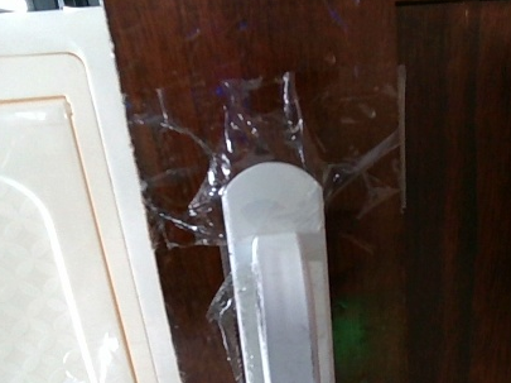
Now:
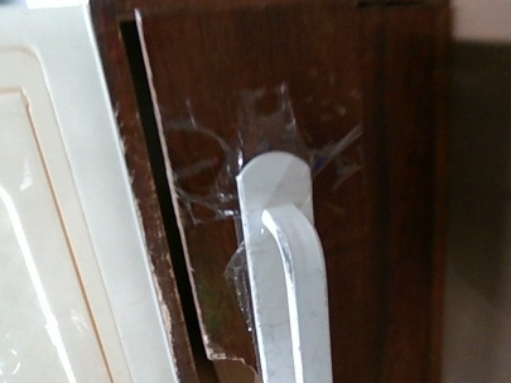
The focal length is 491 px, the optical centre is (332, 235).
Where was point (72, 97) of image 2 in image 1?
[117, 106]
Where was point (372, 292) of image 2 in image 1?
[451, 348]
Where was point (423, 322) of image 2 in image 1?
out of view
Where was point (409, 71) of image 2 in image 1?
[507, 81]
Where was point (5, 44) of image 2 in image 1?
[51, 48]
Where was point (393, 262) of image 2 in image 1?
[478, 313]
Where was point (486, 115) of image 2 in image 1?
out of view
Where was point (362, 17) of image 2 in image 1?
[450, 15]
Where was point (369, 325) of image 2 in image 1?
out of view
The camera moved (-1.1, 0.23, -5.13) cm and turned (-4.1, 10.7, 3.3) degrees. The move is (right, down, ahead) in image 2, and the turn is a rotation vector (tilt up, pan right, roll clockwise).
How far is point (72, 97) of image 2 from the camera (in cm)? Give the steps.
Match in image 1: (117, 106)
Lens distortion: small
With the camera's turn undone = (117, 106) rotated by (4.1, -10.7, -3.3) degrees = (-20, 68)
Parallax in x = -20 - 72 = -92 px
Pixels from centre = -20 - 332 = -352 px
Depth = (focal length × move right - pixels from centre × move ahead) / parallax = (491 × (-1.1) - (-352) × (-5.13)) / (-92) = (-540.1 - 1805.76) / (-92) = -2345.86 / (-92) = 25.5 cm
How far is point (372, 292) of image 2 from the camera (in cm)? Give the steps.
Match in image 1: (451, 348)
Lens distortion: small
With the camera's turn undone = (451, 348) rotated by (4.1, -10.7, -3.3) degrees = (361, 305)
Parallax in y = 305 - 292 = 13 px
Pixels from centre = 305 - 235 = 70 px
Depth = (focal length × move down - pixels from centre × move ahead) / parallax = (491 × 0.23 - 70 × (-5.13)) / 13 = (112.93 - (-359.1)) / 13 = 472.03 / 13 = 36.3 cm
